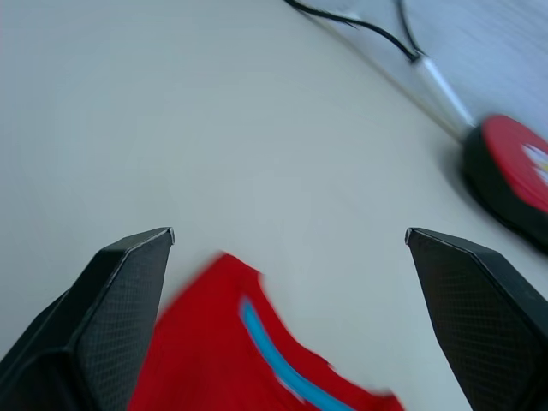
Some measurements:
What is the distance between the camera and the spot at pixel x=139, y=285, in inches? around 3.0 inches
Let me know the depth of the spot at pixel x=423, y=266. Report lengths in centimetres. around 9.5 centimetres
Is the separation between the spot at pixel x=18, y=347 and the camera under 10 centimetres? yes
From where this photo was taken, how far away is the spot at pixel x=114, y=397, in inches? around 2.5 inches
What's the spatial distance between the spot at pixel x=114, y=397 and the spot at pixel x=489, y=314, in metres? around 0.074 metres
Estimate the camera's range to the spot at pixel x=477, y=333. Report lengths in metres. around 0.069 metres
